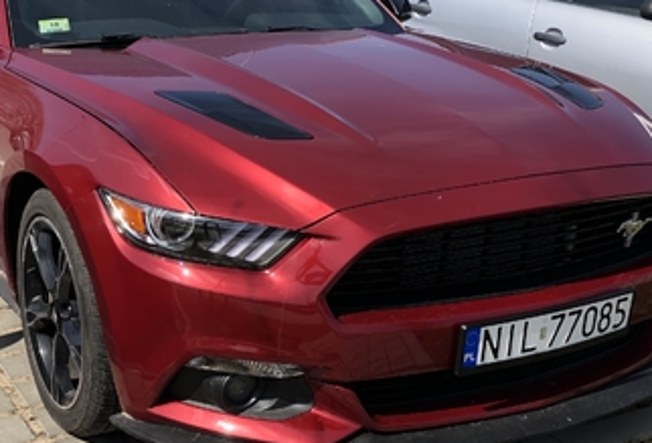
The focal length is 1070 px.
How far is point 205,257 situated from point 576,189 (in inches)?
43.0

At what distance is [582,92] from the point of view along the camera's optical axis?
3720mm

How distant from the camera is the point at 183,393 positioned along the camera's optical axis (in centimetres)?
292

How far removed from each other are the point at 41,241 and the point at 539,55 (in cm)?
342

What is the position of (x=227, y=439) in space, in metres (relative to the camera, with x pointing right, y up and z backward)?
(-0.26, -0.59, -2.86)

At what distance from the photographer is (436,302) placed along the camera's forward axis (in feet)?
9.58

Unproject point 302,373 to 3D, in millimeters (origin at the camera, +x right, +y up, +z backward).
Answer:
(-62, -401, -2814)

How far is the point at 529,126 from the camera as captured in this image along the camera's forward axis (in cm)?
329

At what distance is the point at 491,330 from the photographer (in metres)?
2.95

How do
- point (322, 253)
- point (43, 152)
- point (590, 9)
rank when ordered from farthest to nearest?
point (590, 9)
point (43, 152)
point (322, 253)

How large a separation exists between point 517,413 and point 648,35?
115 inches

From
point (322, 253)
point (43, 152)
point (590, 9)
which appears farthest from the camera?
point (590, 9)

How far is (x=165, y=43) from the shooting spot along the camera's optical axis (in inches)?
153

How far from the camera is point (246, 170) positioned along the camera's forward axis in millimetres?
2846

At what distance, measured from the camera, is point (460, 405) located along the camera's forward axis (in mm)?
3048

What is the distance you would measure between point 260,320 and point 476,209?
66cm

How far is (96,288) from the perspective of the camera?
3.03 metres

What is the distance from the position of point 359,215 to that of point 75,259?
35.4 inches

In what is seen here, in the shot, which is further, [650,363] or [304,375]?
[650,363]

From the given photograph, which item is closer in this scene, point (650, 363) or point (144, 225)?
point (144, 225)

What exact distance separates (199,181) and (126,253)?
0.95 feet

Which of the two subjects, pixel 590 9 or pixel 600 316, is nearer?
pixel 600 316

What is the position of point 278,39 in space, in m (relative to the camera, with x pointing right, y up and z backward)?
(-0.18, 0.69, -4.05)
